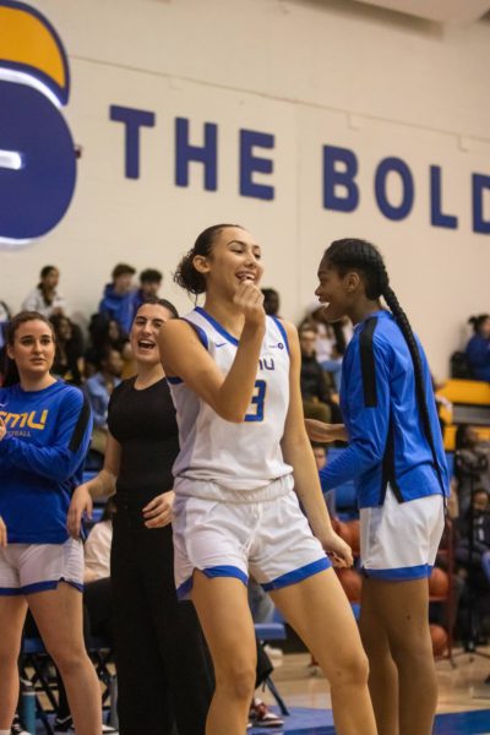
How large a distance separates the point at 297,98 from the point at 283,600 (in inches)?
496

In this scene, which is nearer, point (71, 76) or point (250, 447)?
point (250, 447)

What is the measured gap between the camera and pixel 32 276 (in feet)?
43.2

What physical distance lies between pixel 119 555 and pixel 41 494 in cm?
51

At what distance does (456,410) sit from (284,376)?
40.9ft

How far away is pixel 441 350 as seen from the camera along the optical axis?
16.3 meters

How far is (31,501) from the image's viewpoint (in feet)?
16.1

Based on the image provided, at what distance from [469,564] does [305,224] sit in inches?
217

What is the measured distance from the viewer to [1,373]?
209 inches

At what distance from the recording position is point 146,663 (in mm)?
4578

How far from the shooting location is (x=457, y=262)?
54.5 feet

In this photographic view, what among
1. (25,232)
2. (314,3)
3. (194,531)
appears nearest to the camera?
(194,531)

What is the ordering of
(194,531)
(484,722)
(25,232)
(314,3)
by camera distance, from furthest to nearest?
(314,3) > (25,232) > (484,722) > (194,531)

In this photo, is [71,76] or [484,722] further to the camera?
[71,76]

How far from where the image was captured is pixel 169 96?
14352 millimetres

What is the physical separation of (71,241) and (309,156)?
361cm

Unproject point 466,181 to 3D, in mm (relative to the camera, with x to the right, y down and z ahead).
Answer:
(3053, -2563, 16828)

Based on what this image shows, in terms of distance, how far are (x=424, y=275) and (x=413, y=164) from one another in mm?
1494

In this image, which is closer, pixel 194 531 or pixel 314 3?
pixel 194 531

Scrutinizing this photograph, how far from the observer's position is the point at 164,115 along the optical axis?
563 inches

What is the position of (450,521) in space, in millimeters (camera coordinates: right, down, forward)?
(1930, 1446, 11461)

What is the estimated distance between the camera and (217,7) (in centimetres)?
1482

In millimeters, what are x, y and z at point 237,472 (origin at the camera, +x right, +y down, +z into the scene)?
(-23, 302, 3510)
